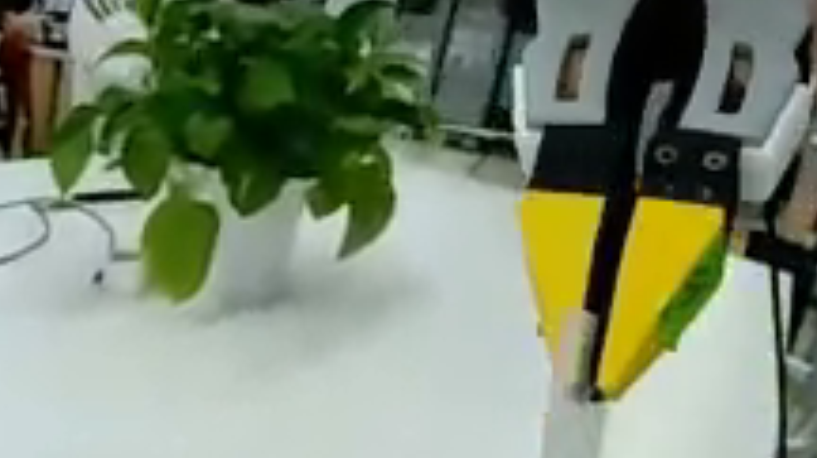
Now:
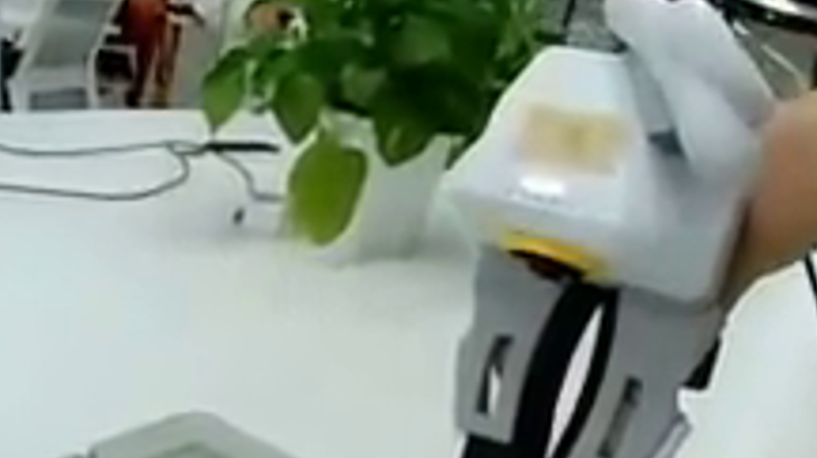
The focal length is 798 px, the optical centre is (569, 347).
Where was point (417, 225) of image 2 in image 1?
[279, 271]
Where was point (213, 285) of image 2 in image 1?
[70, 358]
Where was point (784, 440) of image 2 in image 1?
out of view
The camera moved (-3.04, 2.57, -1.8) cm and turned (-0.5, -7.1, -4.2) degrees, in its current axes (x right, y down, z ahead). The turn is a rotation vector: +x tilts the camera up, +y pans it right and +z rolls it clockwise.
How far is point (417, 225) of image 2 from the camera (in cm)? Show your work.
In image 1: (279, 271)
Lens distortion: too large to triangulate
Depth ≈ 77.1 cm
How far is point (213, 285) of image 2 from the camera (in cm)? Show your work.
In image 1: (70, 358)
Lens distortion: too large to triangulate
Depth ≈ 56.0 cm
